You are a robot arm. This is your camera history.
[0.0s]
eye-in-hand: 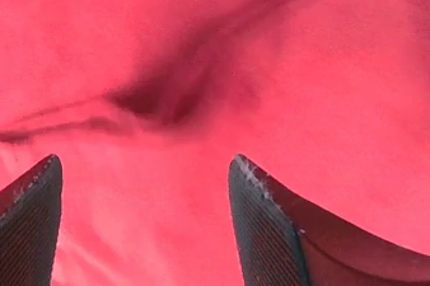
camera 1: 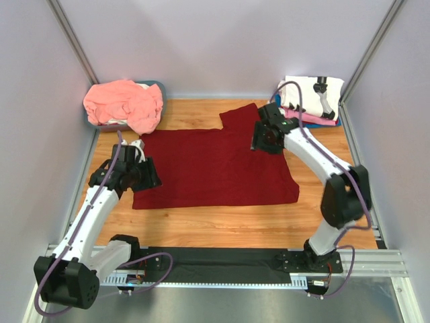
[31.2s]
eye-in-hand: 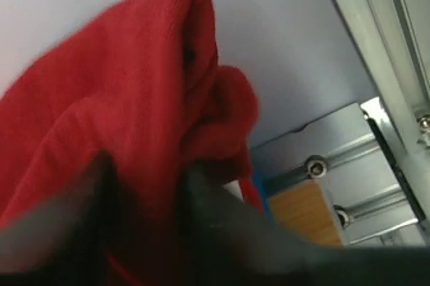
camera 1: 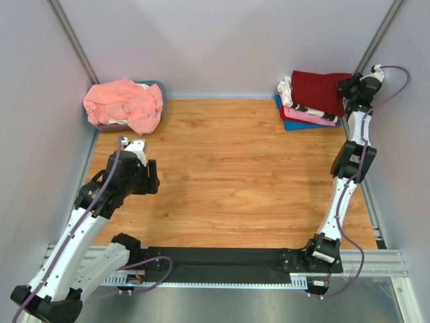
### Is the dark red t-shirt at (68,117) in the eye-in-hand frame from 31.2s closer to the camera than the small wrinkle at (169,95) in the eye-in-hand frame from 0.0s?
yep

